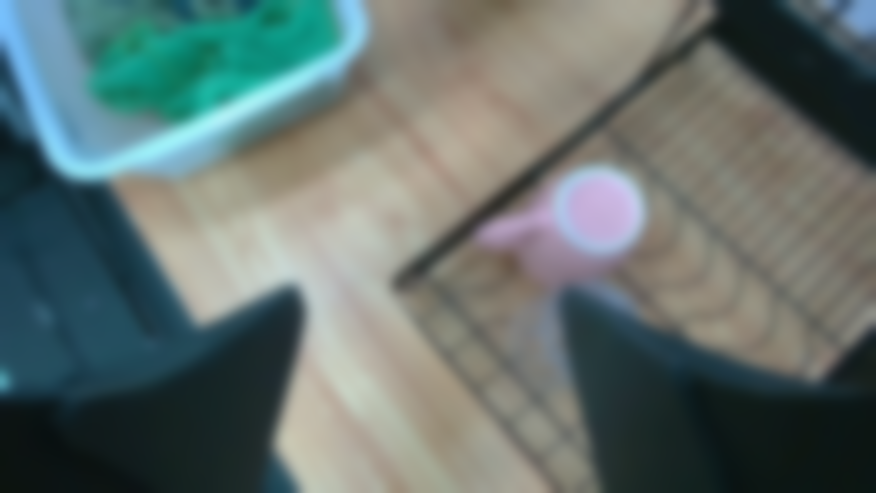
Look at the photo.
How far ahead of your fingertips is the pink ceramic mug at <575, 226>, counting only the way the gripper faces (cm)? 10.7 cm
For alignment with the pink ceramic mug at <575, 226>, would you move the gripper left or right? right
